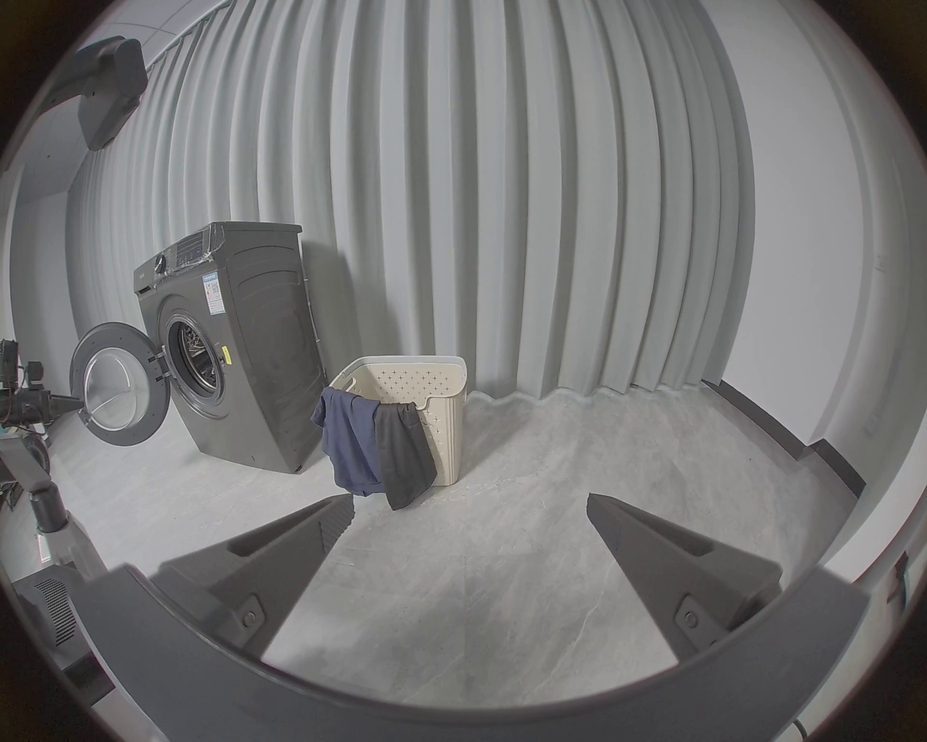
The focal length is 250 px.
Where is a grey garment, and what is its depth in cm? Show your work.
Position in the image: (407, 464)
Endpoints: (378, 460), (428, 444)
Apparent span = sqrt((428 - 378)**2 + (460 - 444)**2) = 52 px
Physical span ~ 13.9 cm
Distance = focal length * physical span / apparent span = 250 * 13.9 / 52 = 66.8 cm
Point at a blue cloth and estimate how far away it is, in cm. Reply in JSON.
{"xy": [343, 416], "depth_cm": 60.9}
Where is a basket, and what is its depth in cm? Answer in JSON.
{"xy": [432, 382], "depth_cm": 85.8}
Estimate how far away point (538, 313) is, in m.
1.058
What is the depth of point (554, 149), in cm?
73.9
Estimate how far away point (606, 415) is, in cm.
107.9
